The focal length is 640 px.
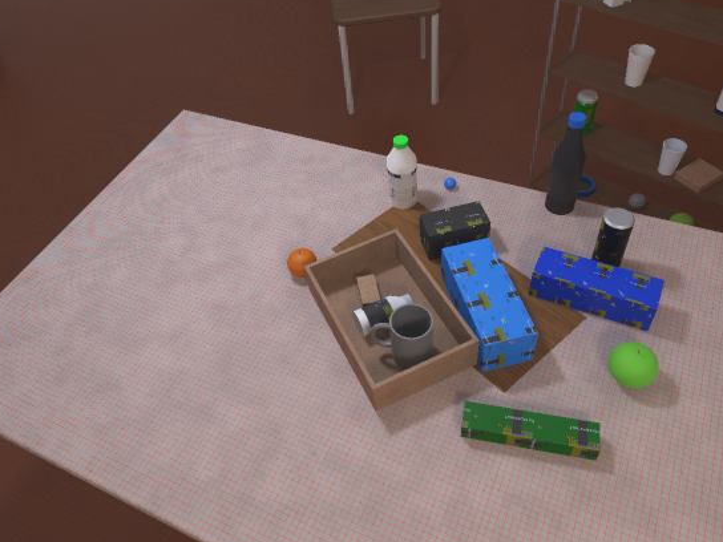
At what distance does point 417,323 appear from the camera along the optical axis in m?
1.15

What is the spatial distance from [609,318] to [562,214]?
10.77 inches

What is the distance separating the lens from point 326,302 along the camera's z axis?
116.1 cm

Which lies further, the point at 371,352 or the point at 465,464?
the point at 371,352

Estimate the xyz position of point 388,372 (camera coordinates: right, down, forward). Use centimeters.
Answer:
(4.8, 18.0, 114.0)

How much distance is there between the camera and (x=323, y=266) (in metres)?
1.23

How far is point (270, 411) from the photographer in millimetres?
1114

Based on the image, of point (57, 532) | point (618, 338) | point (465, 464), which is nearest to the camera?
point (465, 464)

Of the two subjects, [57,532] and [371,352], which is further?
[57,532]

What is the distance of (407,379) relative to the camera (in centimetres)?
106.6

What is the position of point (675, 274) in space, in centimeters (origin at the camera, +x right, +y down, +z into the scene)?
(59.7, 0.6, 123.3)

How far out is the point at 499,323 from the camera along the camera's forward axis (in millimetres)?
1089

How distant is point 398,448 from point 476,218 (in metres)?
0.48

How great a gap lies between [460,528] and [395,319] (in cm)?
34.6

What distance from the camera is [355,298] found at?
1.25 meters

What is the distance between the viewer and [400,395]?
1095 mm

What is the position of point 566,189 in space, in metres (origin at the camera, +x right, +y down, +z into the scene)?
(0.415, -0.165, 1.298)

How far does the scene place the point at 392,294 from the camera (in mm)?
1251

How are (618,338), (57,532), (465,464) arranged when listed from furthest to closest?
(57,532) → (618,338) → (465,464)

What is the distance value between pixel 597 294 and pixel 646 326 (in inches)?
4.05

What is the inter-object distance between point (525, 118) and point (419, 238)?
163.5 centimetres

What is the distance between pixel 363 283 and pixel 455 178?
0.38 metres
